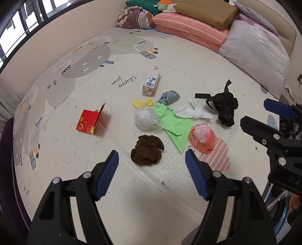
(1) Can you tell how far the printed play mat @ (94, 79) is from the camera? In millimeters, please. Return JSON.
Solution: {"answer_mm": 475}
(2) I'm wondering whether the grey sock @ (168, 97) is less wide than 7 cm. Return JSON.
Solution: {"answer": true}
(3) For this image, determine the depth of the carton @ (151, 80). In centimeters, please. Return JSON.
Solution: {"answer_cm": 38.2}
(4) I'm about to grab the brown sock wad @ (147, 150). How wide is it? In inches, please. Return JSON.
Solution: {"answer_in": 2.8}
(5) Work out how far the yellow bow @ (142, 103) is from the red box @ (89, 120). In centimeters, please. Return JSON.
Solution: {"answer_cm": 19.9}
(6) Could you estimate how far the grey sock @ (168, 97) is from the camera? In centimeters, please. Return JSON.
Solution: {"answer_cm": 37.0}
